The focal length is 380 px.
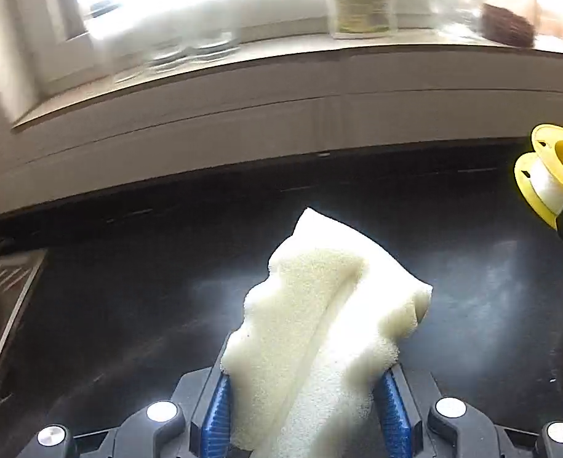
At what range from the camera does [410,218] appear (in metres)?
0.423

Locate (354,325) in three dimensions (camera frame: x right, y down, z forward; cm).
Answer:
(2.1, 2.8, 10.4)

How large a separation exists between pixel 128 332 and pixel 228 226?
0.179 meters

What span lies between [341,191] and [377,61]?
172 millimetres

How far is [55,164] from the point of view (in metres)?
0.472

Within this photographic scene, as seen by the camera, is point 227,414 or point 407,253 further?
point 407,253

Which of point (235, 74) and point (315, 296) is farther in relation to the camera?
point (235, 74)

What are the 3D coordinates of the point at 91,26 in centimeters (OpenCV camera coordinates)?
(-23.7, -25.3, 37.8)

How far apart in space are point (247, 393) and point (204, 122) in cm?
40.0

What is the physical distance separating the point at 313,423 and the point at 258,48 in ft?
1.414

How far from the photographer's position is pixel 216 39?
420mm

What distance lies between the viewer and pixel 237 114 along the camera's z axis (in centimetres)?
44.3

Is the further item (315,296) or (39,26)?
(39,26)

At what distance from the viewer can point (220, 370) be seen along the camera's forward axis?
100 millimetres

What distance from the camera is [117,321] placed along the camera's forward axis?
37.8 centimetres

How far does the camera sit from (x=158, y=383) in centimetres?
31.3

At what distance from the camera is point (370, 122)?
45.1cm

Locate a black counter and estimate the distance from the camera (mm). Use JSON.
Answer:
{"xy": [516, 338], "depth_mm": 281}
